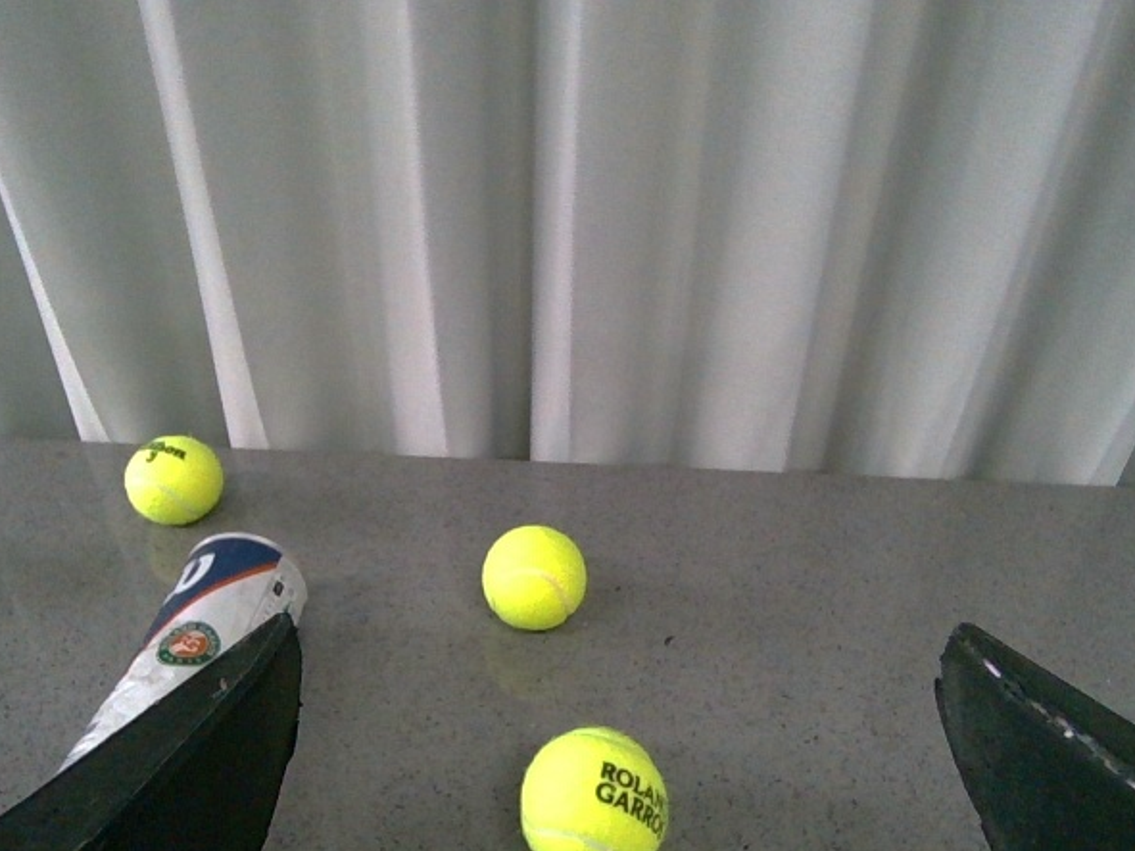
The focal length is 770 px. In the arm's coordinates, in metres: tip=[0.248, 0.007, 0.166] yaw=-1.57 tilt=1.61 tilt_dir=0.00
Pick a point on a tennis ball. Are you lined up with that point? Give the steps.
Tennis ball: pixel (532, 565)
Spot straight below the gripper: below the image
Error right in the image ≈ -0.020 m
Error up in the image ≈ 0.318 m
Image right, in the arm's axes = (cos(yaw), sin(yaw)) = (cos(-1.57), sin(-1.57)) = (0.001, -1.000)
Image up, in the arm's axes = (-sin(yaw), cos(yaw)) = (1.000, 0.001)
Move = error right * image right + error up * image up = -0.020 * (0.001, -1.000) + 0.318 * (1.000, 0.001) = (0.318, 0.020) m
Target = tip + move = (0.248, 0.007) + (0.318, 0.020) = (0.566, 0.027) m
Distance to move = sqrt(0.318^2 + 0.020^2) = 0.319 m
Lined up (within 0.02 m)? 0.319 >= 0.02, so no
